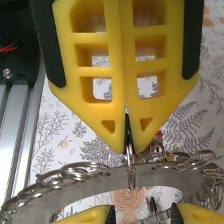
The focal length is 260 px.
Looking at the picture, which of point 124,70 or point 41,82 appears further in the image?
point 41,82

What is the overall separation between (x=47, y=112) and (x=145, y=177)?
10.44 inches

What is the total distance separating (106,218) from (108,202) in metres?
0.223

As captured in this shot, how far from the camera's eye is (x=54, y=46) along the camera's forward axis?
0.084m

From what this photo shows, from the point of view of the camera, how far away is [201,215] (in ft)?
0.252

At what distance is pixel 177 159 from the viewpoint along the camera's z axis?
11.8cm

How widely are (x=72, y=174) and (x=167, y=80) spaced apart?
0.187ft

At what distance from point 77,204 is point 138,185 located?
0.192m

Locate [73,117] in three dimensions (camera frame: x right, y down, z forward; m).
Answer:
(-0.050, 0.008, 0.354)

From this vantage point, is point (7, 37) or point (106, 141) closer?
point (106, 141)

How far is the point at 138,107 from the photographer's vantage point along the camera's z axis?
0.092m

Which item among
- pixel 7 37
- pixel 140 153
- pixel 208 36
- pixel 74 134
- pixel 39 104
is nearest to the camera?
pixel 140 153

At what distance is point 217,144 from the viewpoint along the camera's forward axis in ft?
1.086

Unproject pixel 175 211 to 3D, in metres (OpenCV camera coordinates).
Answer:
(0.021, 0.032, 0.081)

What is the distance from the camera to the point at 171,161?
0.373ft

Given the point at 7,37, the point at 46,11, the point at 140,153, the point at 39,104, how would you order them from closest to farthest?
the point at 46,11, the point at 140,153, the point at 39,104, the point at 7,37

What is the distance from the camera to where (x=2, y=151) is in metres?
0.328

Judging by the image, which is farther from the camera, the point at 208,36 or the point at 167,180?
the point at 208,36

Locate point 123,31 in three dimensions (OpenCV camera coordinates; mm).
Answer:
(4, -25, 81)

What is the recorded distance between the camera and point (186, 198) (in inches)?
5.23

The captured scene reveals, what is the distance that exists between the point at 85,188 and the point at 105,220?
0.043 meters

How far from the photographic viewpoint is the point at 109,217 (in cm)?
8.1

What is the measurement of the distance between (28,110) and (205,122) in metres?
0.242
